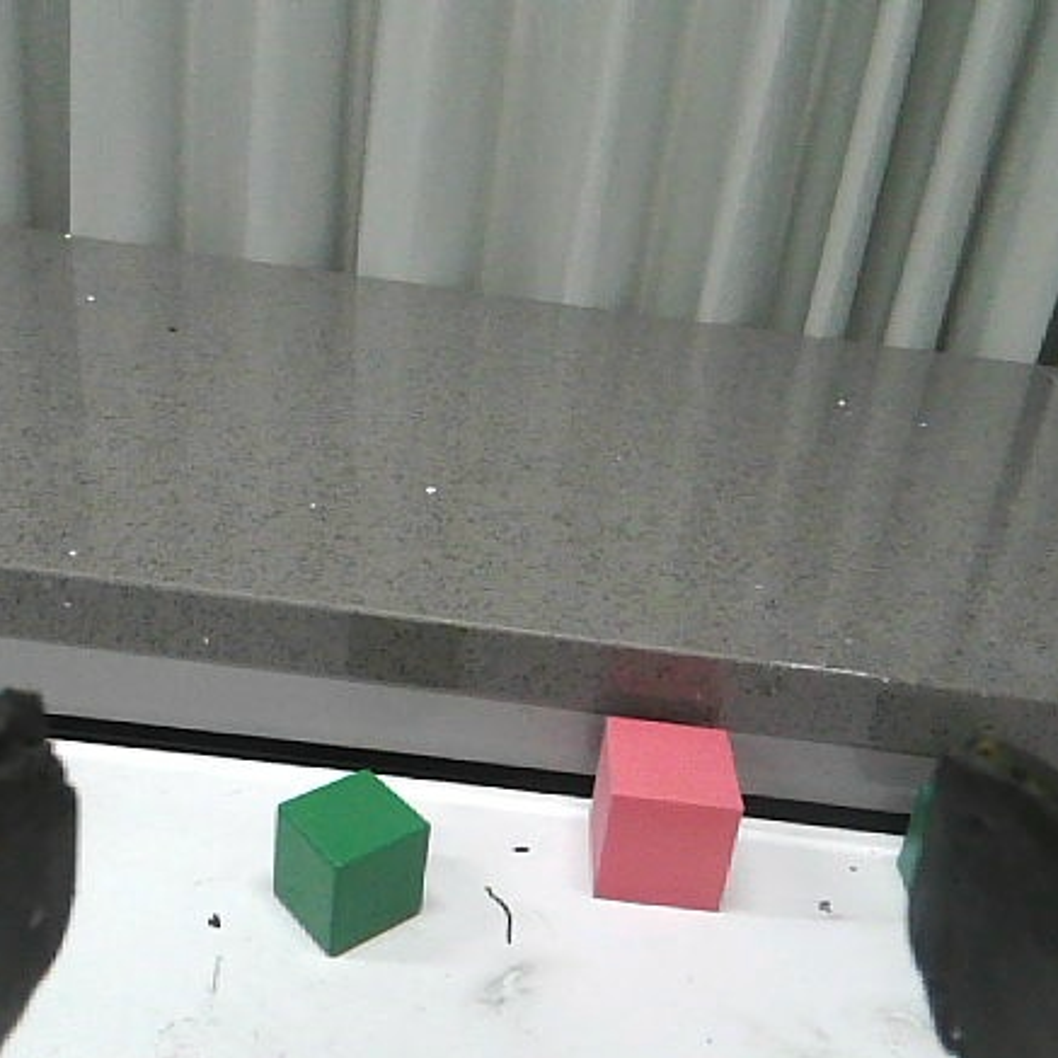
To grasp the green cube at pixel 354,841, the gripper must open about 7.4 centimeters.
The green cube at pixel 354,841 appears at a camera distance of 49.2 centimeters.
The Euclidean distance from the green cube at pixel 354,841 to the pink cube at pixel 664,792 measures 13.8 centimeters.
